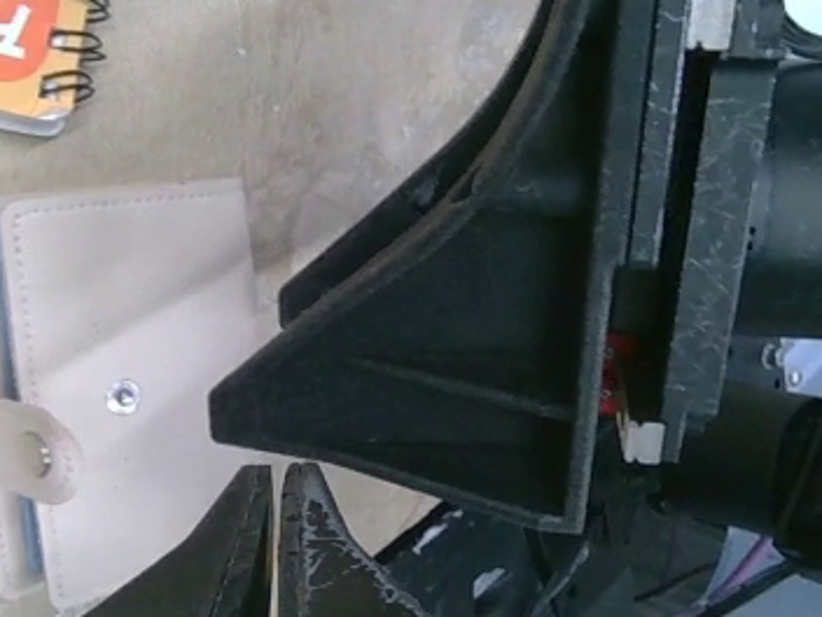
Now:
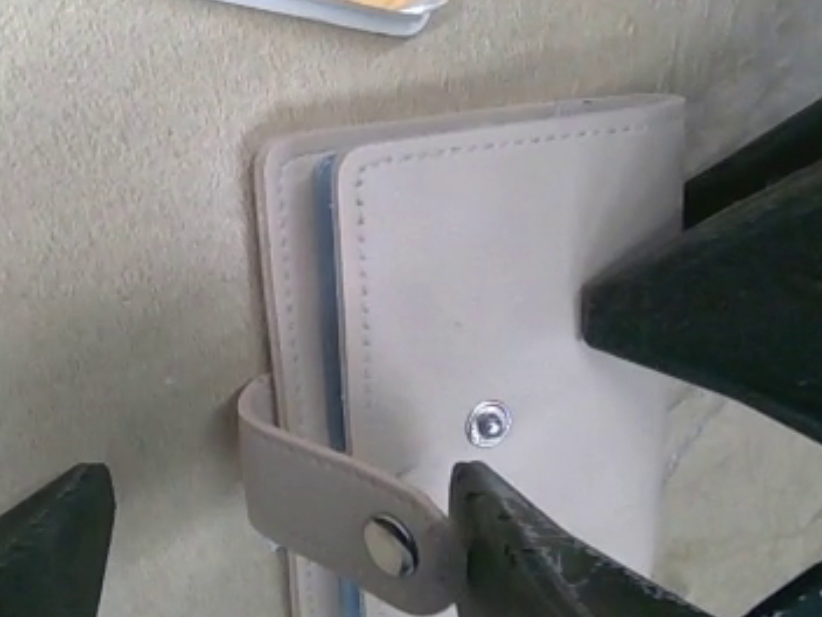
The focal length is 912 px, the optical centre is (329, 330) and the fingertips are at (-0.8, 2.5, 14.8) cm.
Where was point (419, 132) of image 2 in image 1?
[60, 198]
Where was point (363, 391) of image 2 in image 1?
[28, 370]
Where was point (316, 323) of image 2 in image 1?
out of view
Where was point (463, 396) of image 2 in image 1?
[103, 375]
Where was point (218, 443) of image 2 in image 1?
out of view
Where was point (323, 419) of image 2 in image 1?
[2, 399]
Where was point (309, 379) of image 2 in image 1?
out of view
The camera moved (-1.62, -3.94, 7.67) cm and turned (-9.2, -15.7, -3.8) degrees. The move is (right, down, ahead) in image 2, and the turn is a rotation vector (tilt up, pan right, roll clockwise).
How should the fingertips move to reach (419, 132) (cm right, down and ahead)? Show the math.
Same point in image 1: (60, 198)
Lens distortion: small
With the camera's turn undone = (60, 198) rotated by (9.2, 15.7, 3.8) degrees = (327, 42)
Disparity in x = 327 - 419 = -92 px
Pixels from centre = 327 - 329 = -2 px
Depth = (focal length · move right - pixels from centre · move ahead) / disparity = (912 · (-1.62) - (-2) · 7.67) / (-92) = (-1477.44 - (-15.34)) / (-92) = -1462.1 / (-92) = 15.9 cm
Right of the camera = (x - centre x) · depth / focal length = (419 - 329) · 15.9 / 912 = 1.6 cm
Down from the camera = (y - centre y) · depth / focal length = (132 - 330) · 15.9 / 912 = -3.5 cm
Offset = (right, down, depth) - fingertips = (1.6, -3.5, 15.9) - (-0.8, 2.5, 14.8) = (2.4, -6.0, 1.1) cm
Between the fingers? no
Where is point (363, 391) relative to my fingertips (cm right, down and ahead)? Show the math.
Same point in image 1: (28, 370)
Lens distortion: small
With the camera's turn undone = (28, 370) rotated by (9.2, 15.7, 3.8) degrees = (290, 213)
Disparity in y = 213 - 391 = -178 px
Pixels from centre = 213 - 330 = -117 px
Depth = (focal length · move down - pixels from centre · move ahead) / disparity = (912 · (-3.94) - (-117) · 7.67) / (-178) = (-3593.28 - (-897.39)) / (-178) = -2695.89 / (-178) = 15.1 cm
Right of the camera = (x - centre x) · depth / focal length = (363 - 329) · 15.1 / 912 = 0.6 cm
Down from the camera = (y - centre y) · depth / focal length = (391 - 330) · 15.1 / 912 = 1.0 cm
Offset = (right, down, depth) - fingertips = (0.6, 1.0, 15.1) - (-0.8, 2.5, 14.8) = (1.4, -1.5, 0.3) cm
Between the fingers? maybe
